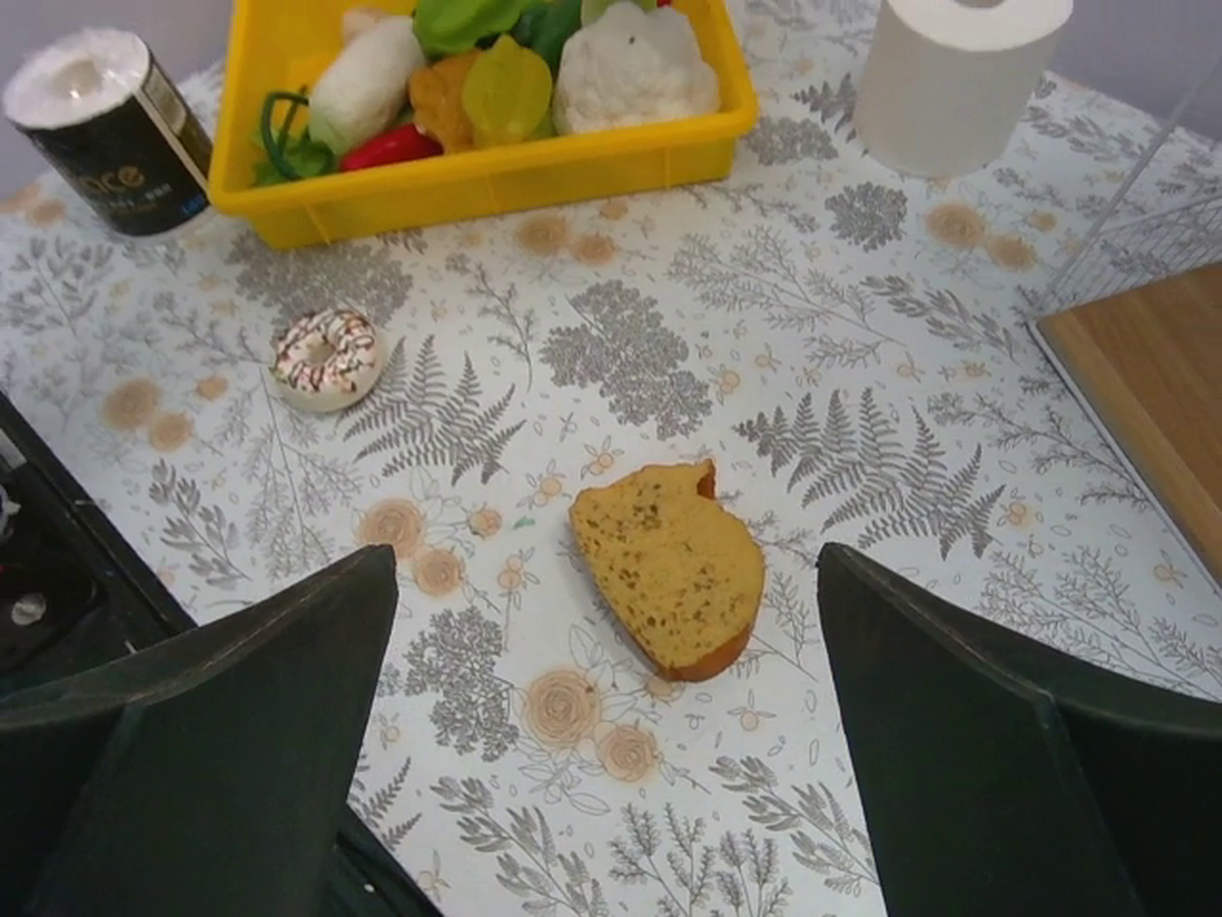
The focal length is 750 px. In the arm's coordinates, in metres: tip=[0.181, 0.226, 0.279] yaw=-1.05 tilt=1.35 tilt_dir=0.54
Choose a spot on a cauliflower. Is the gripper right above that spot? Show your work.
Cauliflower: at (634, 67)
Where the gripper would land: (655, 742)
Gap right in the picture ≈ 0.001 m
Gap up in the picture ≈ 0.398 m
Picture right, in the arm's axes = (cos(yaw), sin(yaw)) = (cos(-1.05), sin(-1.05)) = (0.498, -0.867)
Picture up, in the arm's axes = (-sin(yaw), cos(yaw)) = (0.867, 0.498)
Move = gap right * picture right + gap up * picture up = 0.001 * (0.498, -0.867) + 0.398 * (0.867, 0.498) = (0.346, 0.197) m
Target = tip + move = (0.181, 0.226) + (0.346, 0.197) = (0.527, 0.423) m
Length of the move = sqrt(0.346^2 + 0.197^2) = 0.398 m
Lined up (within 0.02 m)? 0.398 >= 0.02, so no
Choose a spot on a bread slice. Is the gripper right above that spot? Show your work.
Bread slice: at (676, 564)
Where the gripper would land: (655, 742)
Gap right in the picture ≈ 0.015 m
Gap up in the picture ≈ 0.086 m
Picture right, in the arm's axes = (cos(yaw), sin(yaw)) = (cos(-1.05), sin(-1.05)) = (0.498, -0.867)
Picture up, in the arm's axes = (-sin(yaw), cos(yaw)) = (0.867, 0.498)
Move = gap right * picture right + gap up * picture up = 0.015 * (0.498, -0.867) + 0.086 * (0.867, 0.498) = (0.082, 0.030) m
Target = tip + move = (0.181, 0.226) + (0.082, 0.030) = (0.263, 0.256) m
Length of the move = sqrt(0.082^2 + 0.030^2) = 0.087 m
Lined up (within 0.02 m)? 0.087 >= 0.02, so no
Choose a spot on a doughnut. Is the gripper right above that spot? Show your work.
Doughnut: at (333, 352)
Where the gripper would land: (655, 742)
Gap right in the picture ≈ -0.196 m
Gap up in the picture ≈ 0.230 m
Picture right, in the arm's axes = (cos(yaw), sin(yaw)) = (cos(-1.05), sin(-1.05)) = (0.498, -0.867)
Picture up, in the arm's axes = (-sin(yaw), cos(yaw)) = (0.867, 0.498)
Move = gap right * picture right + gap up * picture up = -0.196 * (0.498, -0.867) + 0.230 * (0.867, 0.498) = (0.102, 0.284) m
Target = tip + move = (0.181, 0.226) + (0.102, 0.284) = (0.283, 0.510) m
Length of the move = sqrt(0.102^2 + 0.284^2) = 0.302 m
Lined up (within 0.02 m)? 0.302 >= 0.02, so no
